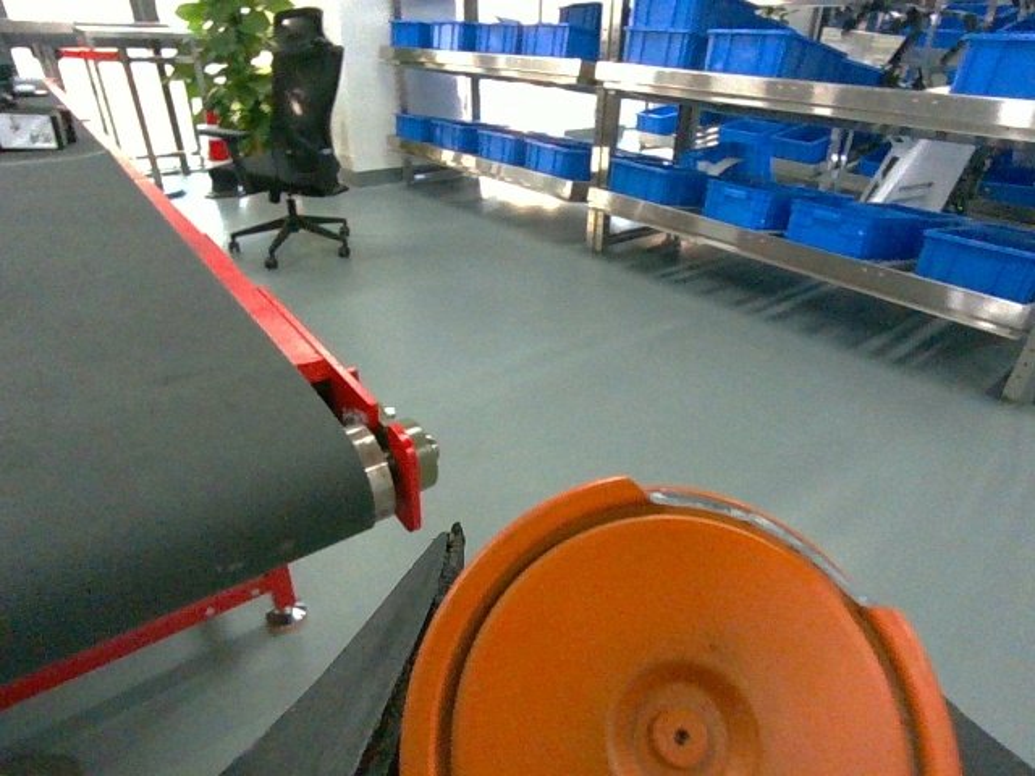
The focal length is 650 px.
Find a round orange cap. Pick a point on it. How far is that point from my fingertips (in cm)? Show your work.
Where the fingertips would meet: pixel (587, 550), depth ~ 10.1 cm
Round orange cap: pixel (662, 649), depth ~ 6.4 cm
Forward = object depth - fingertip depth = 6.4 - 10.1 = -3.7 cm
Right of the fingertips ~ 0.4 cm
Down from the fingertips ~ 0.2 cm
Total distance = sqrt(forward**2 + right**2 + down**2) = sqrt((-3.7)**2 + 0.4**2 + 0.2**2) = 3.7 cm
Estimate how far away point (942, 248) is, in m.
2.20
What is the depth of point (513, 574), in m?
0.07
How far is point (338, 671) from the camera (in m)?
0.07
